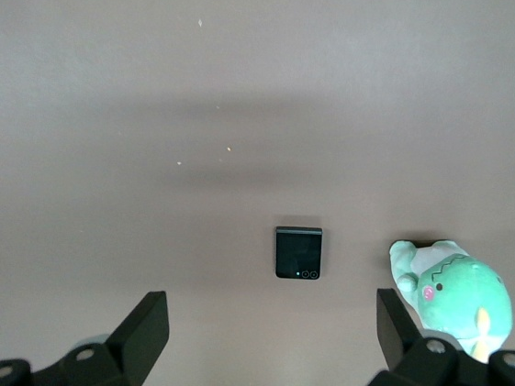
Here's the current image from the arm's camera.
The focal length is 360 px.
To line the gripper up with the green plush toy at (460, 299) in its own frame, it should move 19.3 cm right and 11.0 cm down.
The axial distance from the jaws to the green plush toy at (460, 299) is 20.9 cm.
